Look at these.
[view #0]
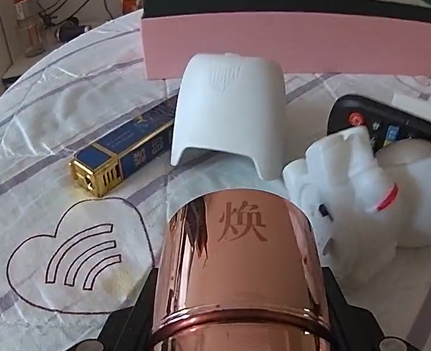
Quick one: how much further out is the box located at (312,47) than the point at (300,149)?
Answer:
Around 2.5 in, I think.
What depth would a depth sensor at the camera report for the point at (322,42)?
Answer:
Looks like 9.8 in.
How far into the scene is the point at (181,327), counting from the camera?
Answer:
The camera is 2.9 in from the point at (181,327).
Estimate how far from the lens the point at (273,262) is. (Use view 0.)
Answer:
Maybe 3.3 in.
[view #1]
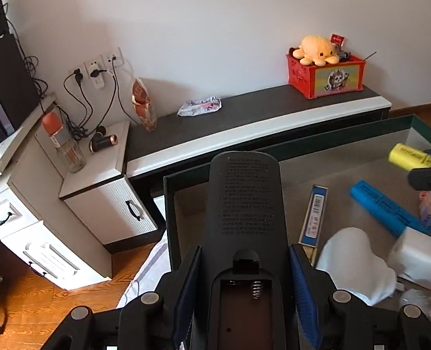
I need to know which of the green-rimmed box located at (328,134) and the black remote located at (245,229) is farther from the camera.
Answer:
The green-rimmed box.
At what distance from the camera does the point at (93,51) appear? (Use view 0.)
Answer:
11.9 in, roughly.
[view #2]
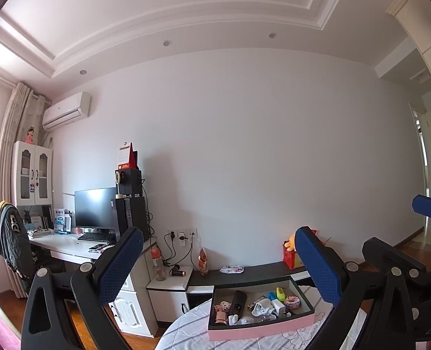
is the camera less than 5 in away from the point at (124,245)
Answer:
Yes.
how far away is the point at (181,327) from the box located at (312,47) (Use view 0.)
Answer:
I'd say 9.0 in.
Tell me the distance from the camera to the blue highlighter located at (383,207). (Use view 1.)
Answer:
About 7.0 in.
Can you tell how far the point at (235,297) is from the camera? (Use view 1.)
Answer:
Looks like 3.6 in.
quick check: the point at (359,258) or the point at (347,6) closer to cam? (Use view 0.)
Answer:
That would be the point at (359,258).
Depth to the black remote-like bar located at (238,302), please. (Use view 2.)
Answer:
About 19.0 in from the camera.
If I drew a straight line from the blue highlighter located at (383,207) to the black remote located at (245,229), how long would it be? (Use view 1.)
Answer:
Around 5.8 in.
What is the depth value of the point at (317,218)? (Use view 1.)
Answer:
That's 7.1 in.
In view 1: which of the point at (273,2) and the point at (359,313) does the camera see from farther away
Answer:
The point at (273,2) is more distant.
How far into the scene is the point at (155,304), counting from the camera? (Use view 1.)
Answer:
It's roughly 2.9 in from the lens.
